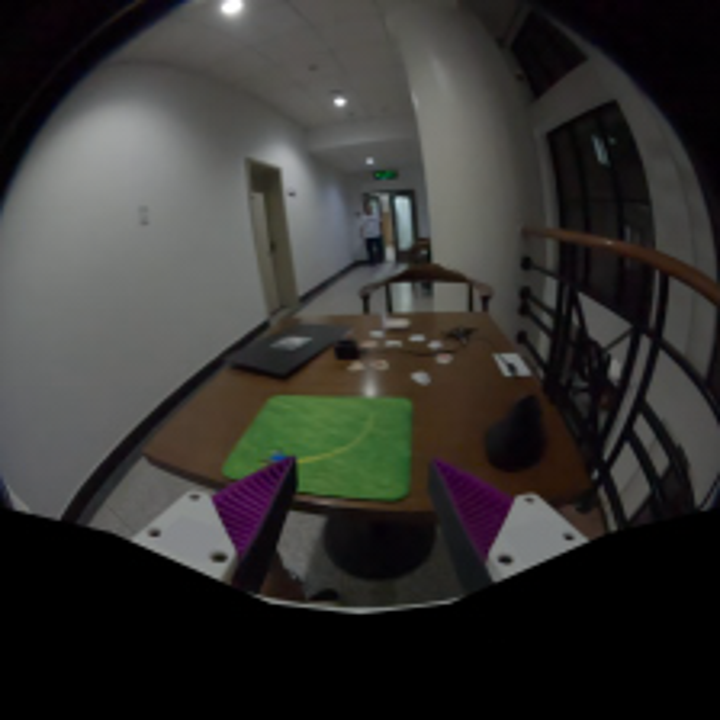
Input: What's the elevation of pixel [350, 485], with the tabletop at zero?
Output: 0.0 cm
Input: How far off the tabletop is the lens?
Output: 27.0 cm
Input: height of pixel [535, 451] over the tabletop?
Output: 1.6 cm
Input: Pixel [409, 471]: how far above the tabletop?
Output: 0.0 cm
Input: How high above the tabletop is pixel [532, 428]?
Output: 4.7 cm
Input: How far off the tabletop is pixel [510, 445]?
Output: 3.2 cm
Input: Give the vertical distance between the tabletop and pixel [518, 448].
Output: 2.9 cm
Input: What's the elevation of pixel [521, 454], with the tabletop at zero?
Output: 2.0 cm
